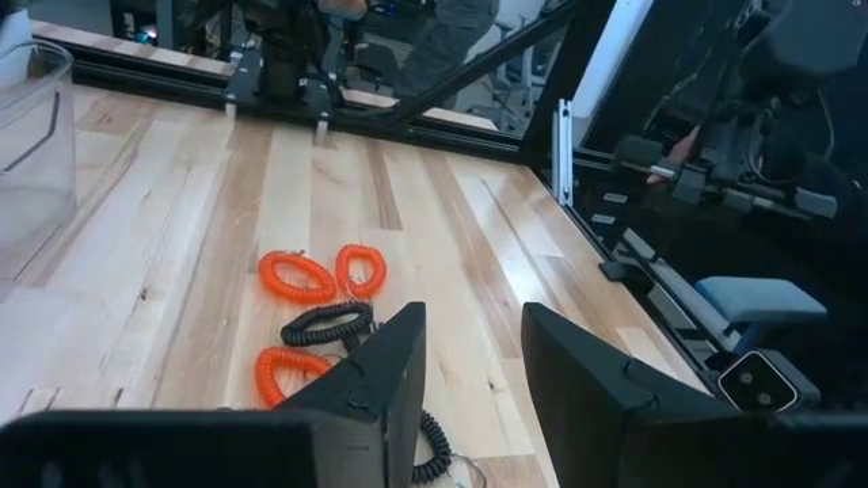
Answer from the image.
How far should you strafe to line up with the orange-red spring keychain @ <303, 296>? Left 10.8 cm.
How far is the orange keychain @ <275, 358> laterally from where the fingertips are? Left 10.9 cm.
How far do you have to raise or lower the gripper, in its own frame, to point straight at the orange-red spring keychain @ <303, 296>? Down 8.6 cm.
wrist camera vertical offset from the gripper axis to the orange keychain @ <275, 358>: Down 10.0 cm.
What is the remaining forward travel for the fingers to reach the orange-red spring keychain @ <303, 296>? 19.0 cm.
